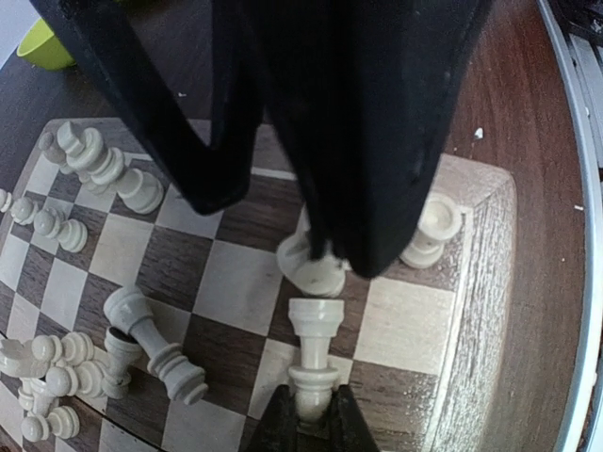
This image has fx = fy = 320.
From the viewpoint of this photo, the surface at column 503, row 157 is fourteen centimetres away.
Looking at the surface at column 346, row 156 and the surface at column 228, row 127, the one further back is the surface at column 228, row 127.
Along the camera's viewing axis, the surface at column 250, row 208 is twelve centimetres out.
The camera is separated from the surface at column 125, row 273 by twelve centimetres.
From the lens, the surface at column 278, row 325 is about eleven centimetres away.
